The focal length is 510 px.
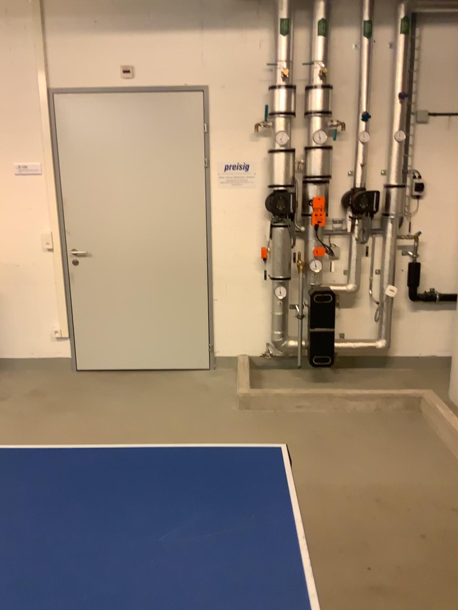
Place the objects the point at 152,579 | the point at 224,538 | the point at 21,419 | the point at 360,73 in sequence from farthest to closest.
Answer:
the point at 360,73 → the point at 21,419 → the point at 224,538 → the point at 152,579

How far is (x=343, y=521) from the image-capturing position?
2.30 meters

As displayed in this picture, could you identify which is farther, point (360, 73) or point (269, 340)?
point (269, 340)

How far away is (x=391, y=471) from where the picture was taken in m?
2.69

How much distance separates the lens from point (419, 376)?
396 cm

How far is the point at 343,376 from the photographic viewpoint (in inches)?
156

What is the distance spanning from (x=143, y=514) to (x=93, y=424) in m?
2.23

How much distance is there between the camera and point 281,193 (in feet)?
12.4

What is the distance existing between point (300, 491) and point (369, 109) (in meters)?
2.78

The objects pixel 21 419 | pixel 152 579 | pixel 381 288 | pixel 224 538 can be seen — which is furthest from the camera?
pixel 381 288

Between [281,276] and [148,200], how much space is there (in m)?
1.20

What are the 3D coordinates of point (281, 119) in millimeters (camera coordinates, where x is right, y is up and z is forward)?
(390, 1307, 3693)

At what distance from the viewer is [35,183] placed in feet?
13.0

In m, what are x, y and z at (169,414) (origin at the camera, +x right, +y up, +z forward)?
(-0.40, -0.79, 3.43)

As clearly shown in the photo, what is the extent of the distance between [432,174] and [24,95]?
315cm

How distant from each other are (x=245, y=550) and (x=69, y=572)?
364 millimetres

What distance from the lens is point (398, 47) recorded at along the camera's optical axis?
11.9 ft

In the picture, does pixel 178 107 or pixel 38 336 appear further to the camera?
pixel 38 336

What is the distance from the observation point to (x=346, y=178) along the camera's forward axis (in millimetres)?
3943

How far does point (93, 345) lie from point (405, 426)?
8.28 feet

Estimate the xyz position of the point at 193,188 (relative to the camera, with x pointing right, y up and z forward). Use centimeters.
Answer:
(-27, 86, 394)

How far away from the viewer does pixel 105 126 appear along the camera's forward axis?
385 centimetres

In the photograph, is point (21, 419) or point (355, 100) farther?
point (355, 100)
